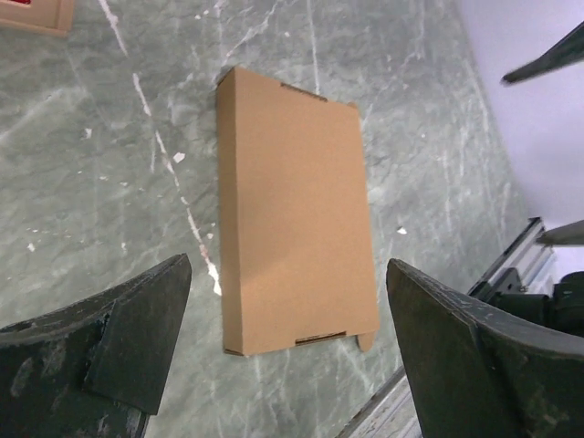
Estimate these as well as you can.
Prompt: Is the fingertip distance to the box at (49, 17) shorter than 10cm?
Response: no

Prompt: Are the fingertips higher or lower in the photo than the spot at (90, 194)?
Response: The fingertips are lower in the photo.

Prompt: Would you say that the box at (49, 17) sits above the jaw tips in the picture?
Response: Yes.

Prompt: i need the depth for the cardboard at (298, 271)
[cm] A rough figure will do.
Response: I'd say 26cm.

